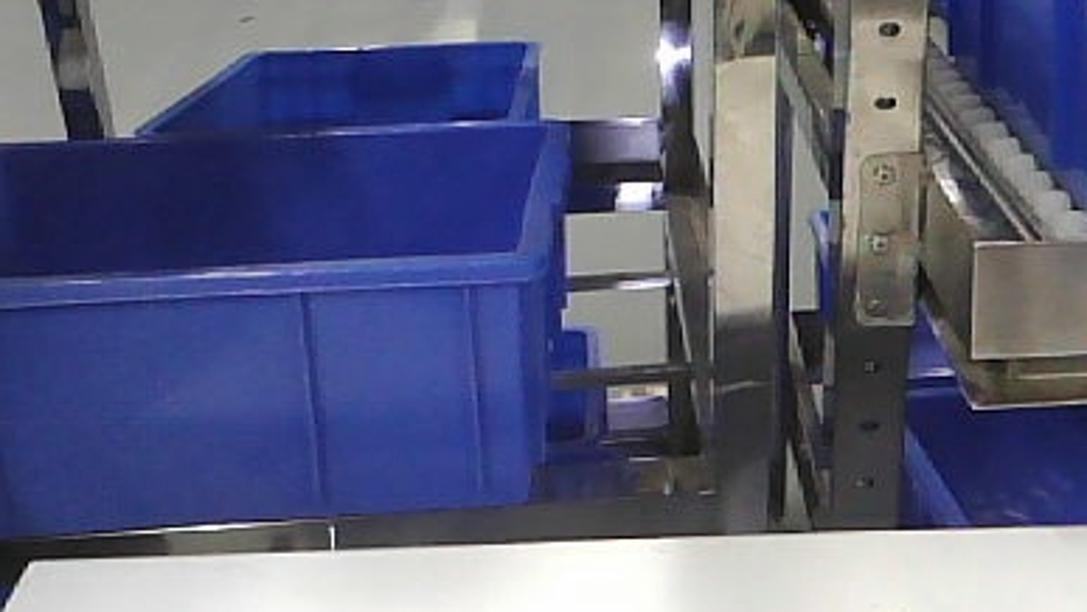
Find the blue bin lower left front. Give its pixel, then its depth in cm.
(66, 332), 84.1 cm
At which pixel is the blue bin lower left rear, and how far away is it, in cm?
(400, 85), 158.4 cm
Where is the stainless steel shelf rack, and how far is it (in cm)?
(846, 287), 90.2 cm
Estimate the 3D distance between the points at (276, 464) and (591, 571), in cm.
23.8
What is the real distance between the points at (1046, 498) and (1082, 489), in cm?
4.7
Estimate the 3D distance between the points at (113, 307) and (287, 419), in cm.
12.5
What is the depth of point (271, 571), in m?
0.777
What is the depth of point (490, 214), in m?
1.168
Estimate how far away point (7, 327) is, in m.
0.835
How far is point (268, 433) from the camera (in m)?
0.870
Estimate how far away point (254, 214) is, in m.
1.161
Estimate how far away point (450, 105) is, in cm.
158.5
